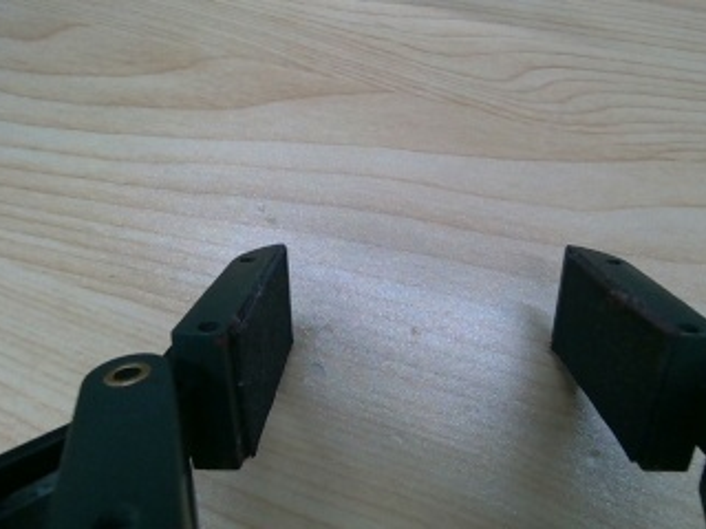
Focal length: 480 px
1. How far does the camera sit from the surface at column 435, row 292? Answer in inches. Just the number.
4.3
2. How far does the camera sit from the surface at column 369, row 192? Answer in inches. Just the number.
4.9
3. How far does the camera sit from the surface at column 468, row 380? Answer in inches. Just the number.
3.9
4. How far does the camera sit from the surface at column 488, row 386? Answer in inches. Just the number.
3.9
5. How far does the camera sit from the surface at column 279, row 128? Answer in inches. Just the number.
5.4
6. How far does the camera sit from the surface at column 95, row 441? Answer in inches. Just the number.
2.0
